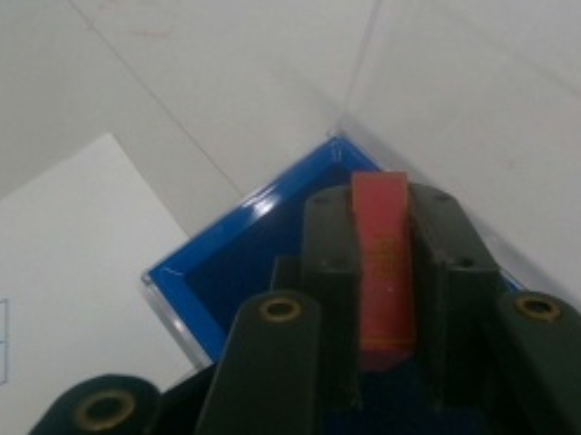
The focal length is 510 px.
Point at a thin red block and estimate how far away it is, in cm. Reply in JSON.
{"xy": [386, 271], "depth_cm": 9.2}
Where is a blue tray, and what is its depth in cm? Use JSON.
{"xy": [236, 259], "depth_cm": 16.6}
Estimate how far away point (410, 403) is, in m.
0.14
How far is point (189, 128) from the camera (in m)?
0.21
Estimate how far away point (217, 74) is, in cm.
23.0
